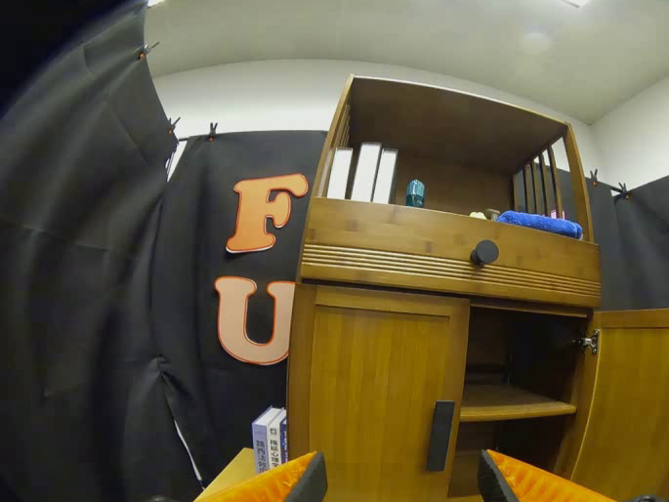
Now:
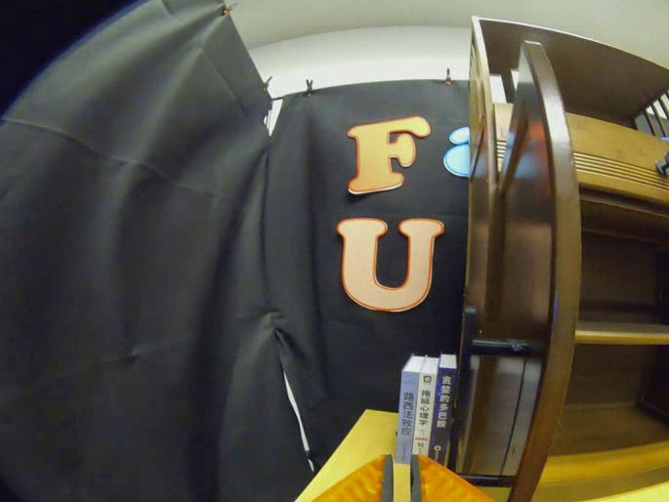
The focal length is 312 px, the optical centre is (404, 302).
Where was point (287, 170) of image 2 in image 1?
[178, 220]
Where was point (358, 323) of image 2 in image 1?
[234, 371]
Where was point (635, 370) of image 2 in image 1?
[483, 422]
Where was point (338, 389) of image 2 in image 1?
[222, 424]
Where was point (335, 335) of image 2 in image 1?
[215, 379]
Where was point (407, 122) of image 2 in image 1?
[288, 179]
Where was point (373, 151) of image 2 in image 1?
[252, 209]
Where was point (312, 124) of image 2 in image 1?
[206, 172]
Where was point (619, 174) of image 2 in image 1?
[419, 269]
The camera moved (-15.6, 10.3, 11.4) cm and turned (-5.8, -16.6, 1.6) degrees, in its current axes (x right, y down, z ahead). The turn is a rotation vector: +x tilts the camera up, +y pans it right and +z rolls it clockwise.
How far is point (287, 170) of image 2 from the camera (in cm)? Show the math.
In image 1: (178, 220)
Lens distortion: too large to triangulate
Depth by eye ~ 97.8 cm
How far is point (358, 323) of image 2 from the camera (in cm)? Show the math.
In image 1: (234, 371)
Lens distortion: too large to triangulate
Depth by eye ~ 102.8 cm
